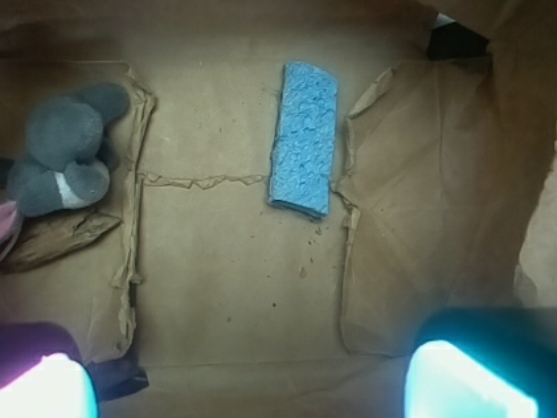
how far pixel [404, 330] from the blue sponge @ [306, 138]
10.3 centimeters
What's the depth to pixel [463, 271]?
20.7 centimeters
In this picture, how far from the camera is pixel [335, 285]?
21.0 centimeters
